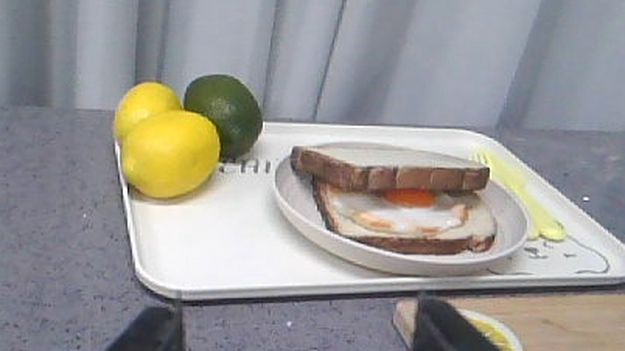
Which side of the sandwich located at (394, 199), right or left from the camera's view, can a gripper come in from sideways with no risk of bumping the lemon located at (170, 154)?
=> Right.
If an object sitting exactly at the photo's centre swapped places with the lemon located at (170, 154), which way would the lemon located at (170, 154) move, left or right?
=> Right.
